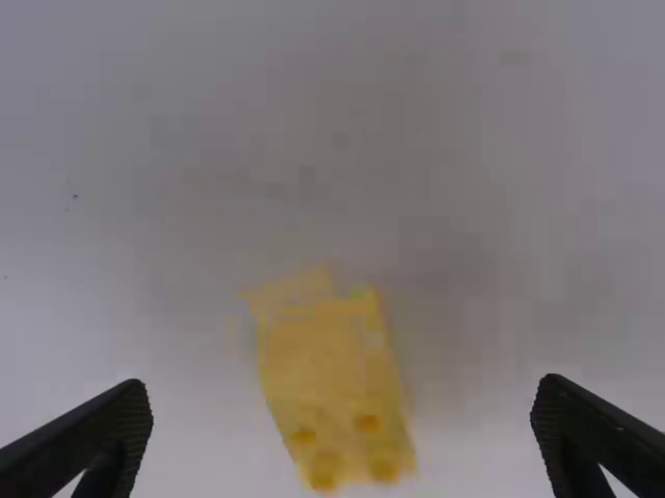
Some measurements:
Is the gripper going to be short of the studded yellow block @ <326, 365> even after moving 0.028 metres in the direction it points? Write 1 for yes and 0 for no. 0
